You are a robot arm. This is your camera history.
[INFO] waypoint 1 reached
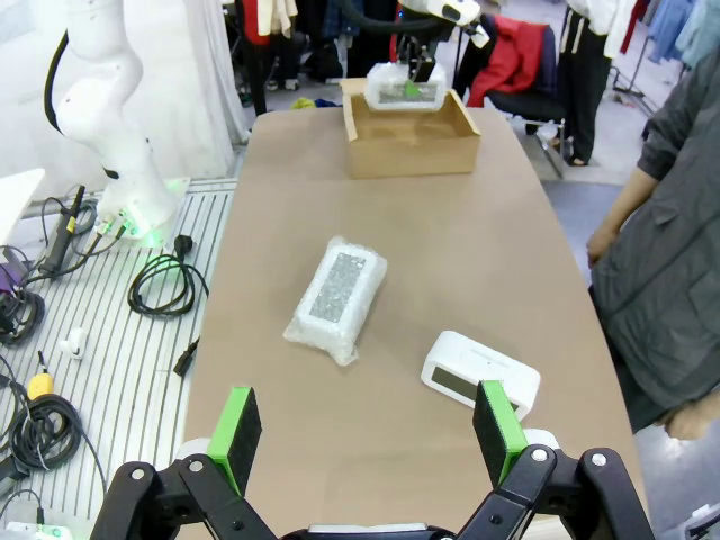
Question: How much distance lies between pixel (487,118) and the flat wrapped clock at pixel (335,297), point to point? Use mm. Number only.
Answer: 644

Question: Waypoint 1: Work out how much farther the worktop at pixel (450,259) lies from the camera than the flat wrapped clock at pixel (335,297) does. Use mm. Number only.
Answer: 109

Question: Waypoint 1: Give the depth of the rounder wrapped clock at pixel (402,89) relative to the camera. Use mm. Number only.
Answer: 695

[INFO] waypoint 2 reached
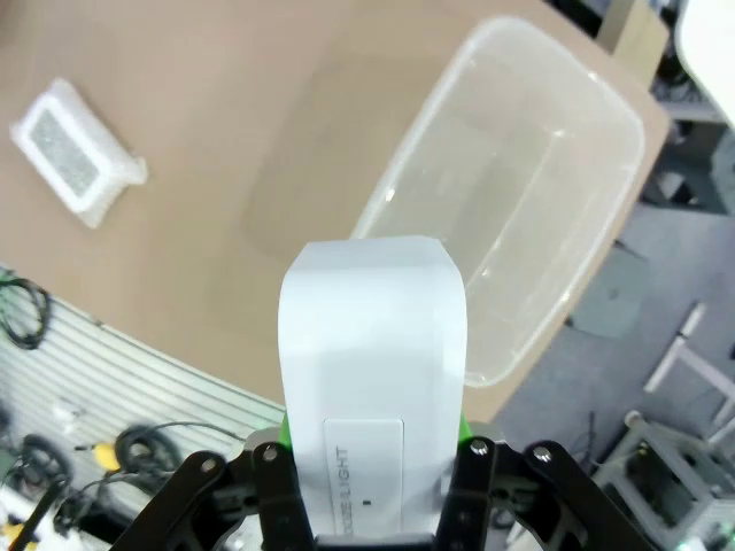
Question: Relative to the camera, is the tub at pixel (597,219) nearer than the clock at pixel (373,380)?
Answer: Nope.

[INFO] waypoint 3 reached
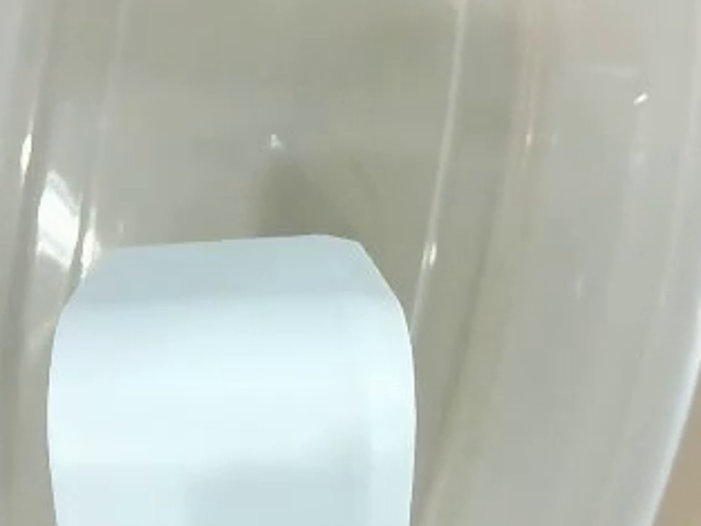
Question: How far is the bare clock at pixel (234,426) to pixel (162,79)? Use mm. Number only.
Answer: 198

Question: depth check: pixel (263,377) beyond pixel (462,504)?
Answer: Nope.

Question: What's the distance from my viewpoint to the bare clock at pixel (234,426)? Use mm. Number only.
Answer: 89

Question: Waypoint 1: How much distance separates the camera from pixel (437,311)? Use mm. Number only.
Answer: 579

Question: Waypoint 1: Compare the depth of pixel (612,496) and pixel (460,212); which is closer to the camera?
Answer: pixel (612,496)

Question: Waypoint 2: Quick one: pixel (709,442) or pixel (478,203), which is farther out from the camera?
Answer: pixel (709,442)

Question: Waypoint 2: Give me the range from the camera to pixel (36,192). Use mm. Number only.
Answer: 400

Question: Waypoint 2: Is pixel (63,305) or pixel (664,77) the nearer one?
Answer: pixel (63,305)

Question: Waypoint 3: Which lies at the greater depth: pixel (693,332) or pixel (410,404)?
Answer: pixel (693,332)

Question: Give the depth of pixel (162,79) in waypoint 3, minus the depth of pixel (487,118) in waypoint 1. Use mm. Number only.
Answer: -637

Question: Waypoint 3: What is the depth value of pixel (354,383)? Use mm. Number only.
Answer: 91

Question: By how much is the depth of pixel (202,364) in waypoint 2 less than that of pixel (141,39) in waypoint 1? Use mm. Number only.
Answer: 879

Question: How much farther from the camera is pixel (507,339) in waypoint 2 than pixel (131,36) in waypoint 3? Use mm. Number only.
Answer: 173

